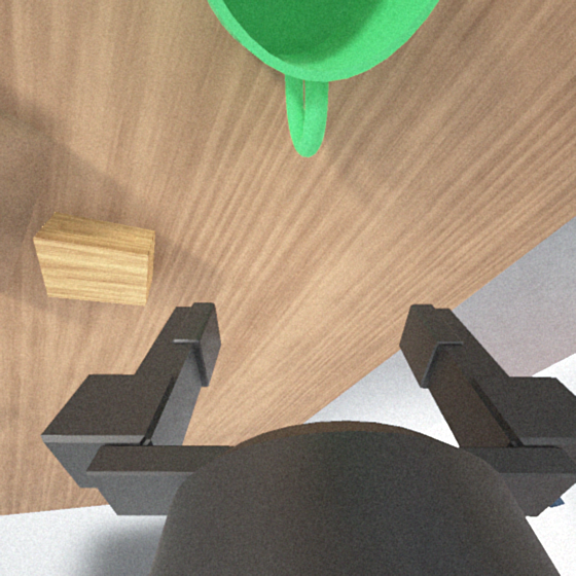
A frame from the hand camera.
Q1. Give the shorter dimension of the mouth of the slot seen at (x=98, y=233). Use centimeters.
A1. Approximately 1.3 centimetres

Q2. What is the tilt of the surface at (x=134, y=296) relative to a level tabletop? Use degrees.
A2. Approximately 0 degrees

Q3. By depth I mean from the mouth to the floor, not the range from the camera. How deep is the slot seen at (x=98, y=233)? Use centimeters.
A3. Approximately 0.4 centimetres

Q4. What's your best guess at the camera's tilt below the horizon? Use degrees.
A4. Approximately 45 degrees

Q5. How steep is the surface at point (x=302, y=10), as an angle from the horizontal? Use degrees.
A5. Approximately 0 degrees

